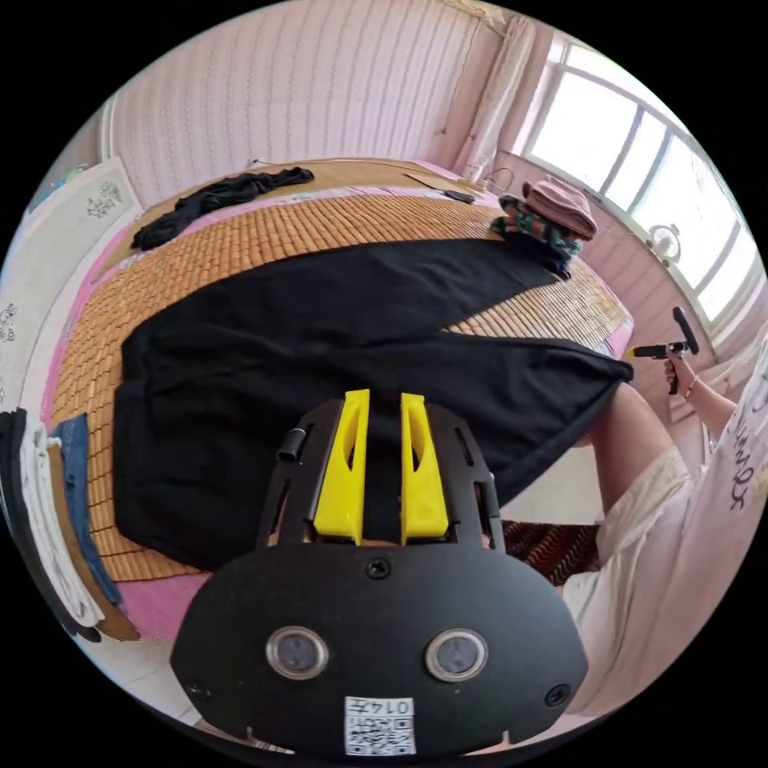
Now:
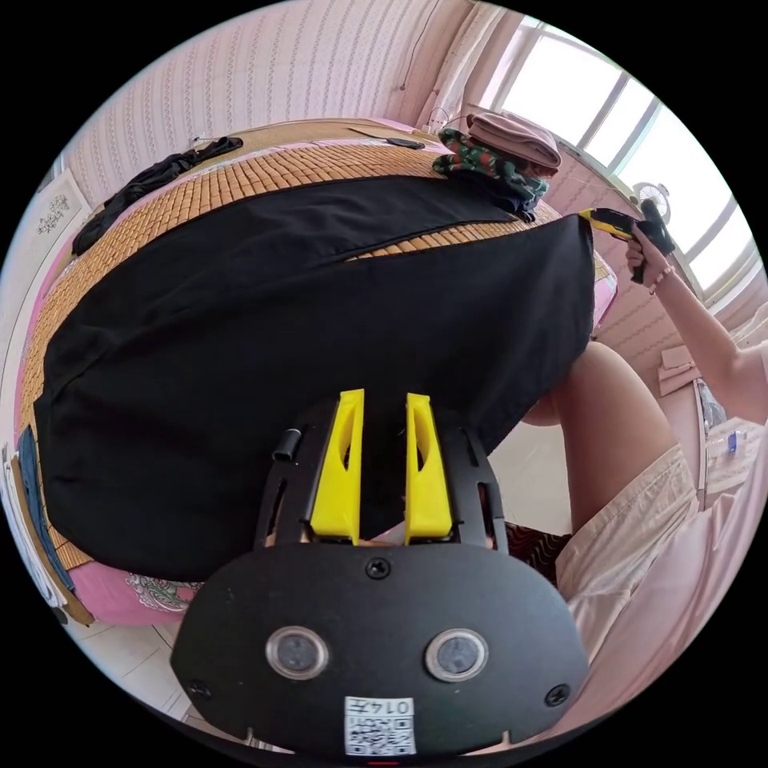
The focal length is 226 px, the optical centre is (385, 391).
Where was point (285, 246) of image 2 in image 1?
[423, 299]
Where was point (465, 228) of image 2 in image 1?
[528, 292]
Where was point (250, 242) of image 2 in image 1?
[393, 289]
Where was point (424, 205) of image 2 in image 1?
[498, 270]
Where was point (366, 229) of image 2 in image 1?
[471, 292]
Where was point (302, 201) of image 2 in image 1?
[414, 256]
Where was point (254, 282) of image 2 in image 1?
[411, 325]
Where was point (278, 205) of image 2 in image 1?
[397, 256]
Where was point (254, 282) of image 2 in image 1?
[411, 324]
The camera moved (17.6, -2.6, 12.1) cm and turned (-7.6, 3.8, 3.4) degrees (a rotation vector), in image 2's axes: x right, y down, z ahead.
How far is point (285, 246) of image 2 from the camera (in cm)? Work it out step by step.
Same point in image 1: (423, 299)
Lens distortion: too large to triangulate
Estimated depth ≈ 26.2 cm
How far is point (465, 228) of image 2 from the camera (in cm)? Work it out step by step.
Same point in image 1: (528, 292)
Lens distortion: too large to triangulate
Estimated depth ≈ 37.8 cm
